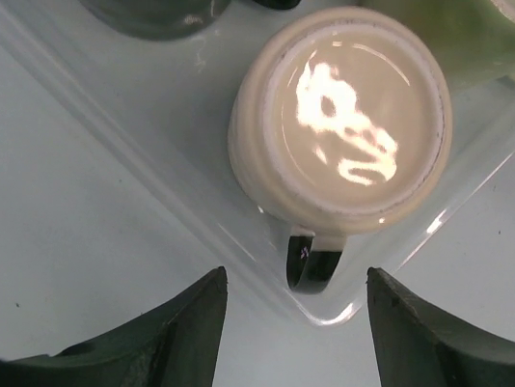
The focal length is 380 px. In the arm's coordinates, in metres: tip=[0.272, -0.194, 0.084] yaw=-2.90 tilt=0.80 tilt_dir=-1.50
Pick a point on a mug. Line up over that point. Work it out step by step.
Mug: pixel (339, 136)
Where the gripper would land: (284, 255)
Error right in the picture ≈ 0.015 m
Error up in the picture ≈ 0.052 m
Picture right, in the arm's axes = (cos(yaw), sin(yaw)) = (cos(-2.90), sin(-2.90)) = (-0.971, -0.239)
Picture up, in the arm's axes = (-sin(yaw), cos(yaw)) = (0.239, -0.971)
Move = error right × picture right + error up × picture up = 0.015 × (-0.971, -0.239) + 0.052 × (0.239, -0.971) = (-0.002, -0.054) m
New position = tip + move = (0.272, -0.194) + (-0.002, -0.054) = (0.270, -0.248) m
Distance to move = √((-0.002)² + (-0.054)²) = 0.054 m
Lined up to begin with (within 0.02 m)? 0.054 ≥ 0.02, so no
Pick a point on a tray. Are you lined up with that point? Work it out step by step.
Tray: pixel (155, 100)
Where the gripper would land: (284, 255)
Error right in the picture ≈ -0.065 m
Error up in the picture ≈ 0.082 m
Picture right, in the arm's axes = (cos(yaw), sin(yaw)) = (cos(-2.90), sin(-2.90)) = (-0.971, -0.239)
Picture up, in the arm's axes = (-sin(yaw), cos(yaw)) = (0.239, -0.971)
Move = error right × picture right + error up × picture up = -0.065 × (-0.971, -0.239) + 0.082 × (0.239, -0.971) = (0.083, -0.064) m
New position = tip + move = (0.272, -0.194) + (0.083, -0.064) = (0.355, -0.258) m
Distance to move = √(0.083² + (-0.064)²) = 0.105 m
Lined up (within 0.02 m)? 0.105 ≥ 0.02, so no
